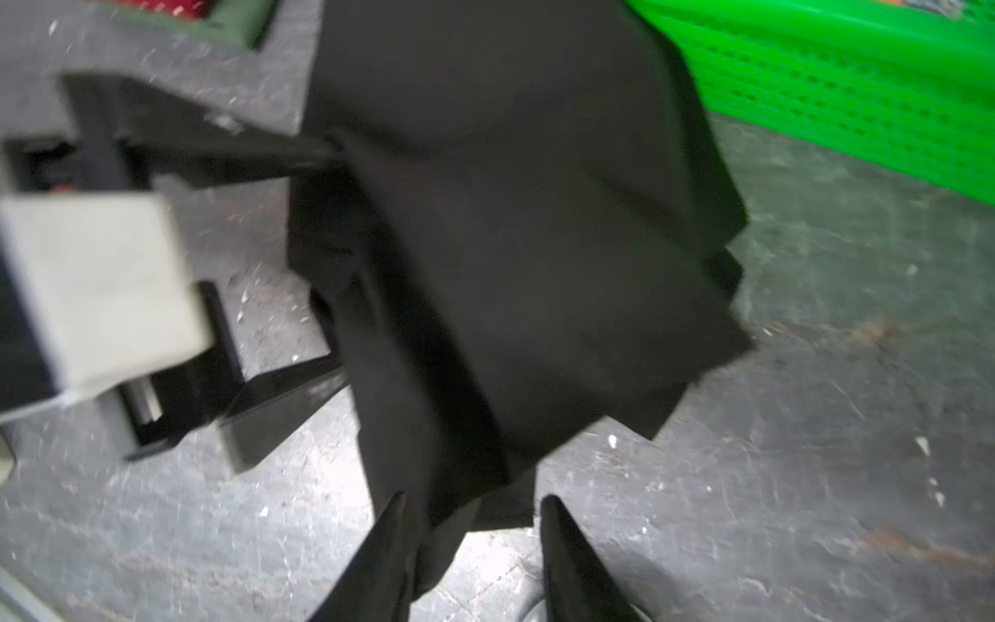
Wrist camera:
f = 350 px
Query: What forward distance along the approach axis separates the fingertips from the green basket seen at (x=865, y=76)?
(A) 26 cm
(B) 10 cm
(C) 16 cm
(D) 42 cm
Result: (B) 10 cm
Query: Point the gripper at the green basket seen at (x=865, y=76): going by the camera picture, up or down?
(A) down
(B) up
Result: (B) up
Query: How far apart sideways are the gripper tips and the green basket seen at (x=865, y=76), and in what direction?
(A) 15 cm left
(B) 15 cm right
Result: (B) 15 cm right
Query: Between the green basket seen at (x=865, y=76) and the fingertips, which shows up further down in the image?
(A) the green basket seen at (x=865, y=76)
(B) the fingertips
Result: (B) the fingertips
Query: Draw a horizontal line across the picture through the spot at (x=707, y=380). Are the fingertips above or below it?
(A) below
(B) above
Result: (A) below
